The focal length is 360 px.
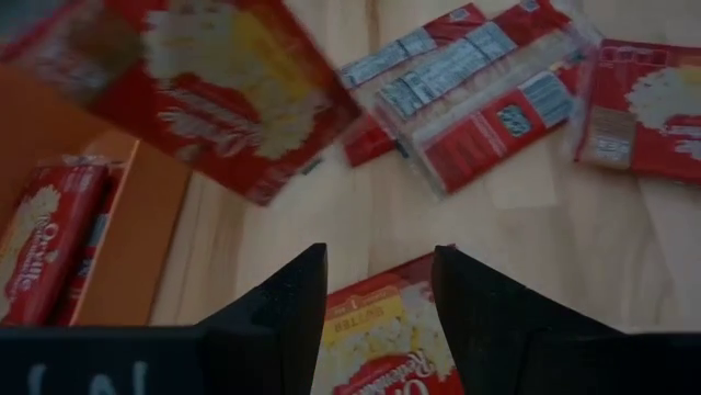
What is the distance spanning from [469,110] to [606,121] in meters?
0.09

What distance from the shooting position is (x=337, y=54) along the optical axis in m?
0.34

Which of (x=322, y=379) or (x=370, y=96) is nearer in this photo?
(x=322, y=379)

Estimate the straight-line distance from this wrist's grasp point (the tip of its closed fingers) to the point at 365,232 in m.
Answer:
0.16

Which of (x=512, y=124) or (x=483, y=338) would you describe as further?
(x=512, y=124)

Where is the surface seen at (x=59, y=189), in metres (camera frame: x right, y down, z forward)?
(-0.240, -0.010, 0.287)

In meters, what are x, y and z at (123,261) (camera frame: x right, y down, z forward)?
(-0.168, 0.044, 0.257)

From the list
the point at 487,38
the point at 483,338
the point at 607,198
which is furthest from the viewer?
the point at 487,38

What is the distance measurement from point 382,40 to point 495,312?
0.32 meters

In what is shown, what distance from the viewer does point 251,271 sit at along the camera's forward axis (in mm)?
281

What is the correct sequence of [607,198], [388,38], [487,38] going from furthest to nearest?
[388,38]
[487,38]
[607,198]

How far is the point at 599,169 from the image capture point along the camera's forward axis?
0.24 m

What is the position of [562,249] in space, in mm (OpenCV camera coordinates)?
(137, 32, 230)

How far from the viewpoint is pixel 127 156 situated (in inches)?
13.90

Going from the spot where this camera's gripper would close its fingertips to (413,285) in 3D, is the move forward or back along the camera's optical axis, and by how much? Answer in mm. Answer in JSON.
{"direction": "forward", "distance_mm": 135}

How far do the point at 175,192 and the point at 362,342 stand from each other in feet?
0.69

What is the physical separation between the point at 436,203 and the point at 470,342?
0.19 metres

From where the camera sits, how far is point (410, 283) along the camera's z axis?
24.5 centimetres

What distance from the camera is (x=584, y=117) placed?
0.802 feet

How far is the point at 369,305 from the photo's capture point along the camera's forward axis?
245mm

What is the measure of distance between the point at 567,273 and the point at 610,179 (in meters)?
0.07

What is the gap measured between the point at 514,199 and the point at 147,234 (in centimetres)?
28.2

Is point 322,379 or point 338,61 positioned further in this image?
point 338,61

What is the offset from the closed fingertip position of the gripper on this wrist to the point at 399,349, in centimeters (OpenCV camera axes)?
(2.0, 7.8, 12.3)

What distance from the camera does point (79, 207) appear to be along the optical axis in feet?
0.90

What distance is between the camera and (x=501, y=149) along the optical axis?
25.2 cm

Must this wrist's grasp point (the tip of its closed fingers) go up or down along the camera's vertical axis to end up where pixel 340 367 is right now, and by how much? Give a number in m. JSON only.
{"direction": "down", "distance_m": 0.092}
